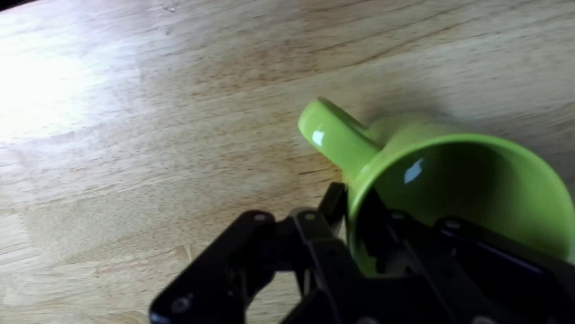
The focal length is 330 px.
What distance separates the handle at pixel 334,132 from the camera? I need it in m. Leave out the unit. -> 0.15
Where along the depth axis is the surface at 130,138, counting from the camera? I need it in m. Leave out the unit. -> 0.24
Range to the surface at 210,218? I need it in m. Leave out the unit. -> 0.25
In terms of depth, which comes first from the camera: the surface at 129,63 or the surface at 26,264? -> surface at 129,63
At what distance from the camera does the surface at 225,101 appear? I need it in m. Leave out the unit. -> 0.22
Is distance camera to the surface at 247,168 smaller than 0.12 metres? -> no
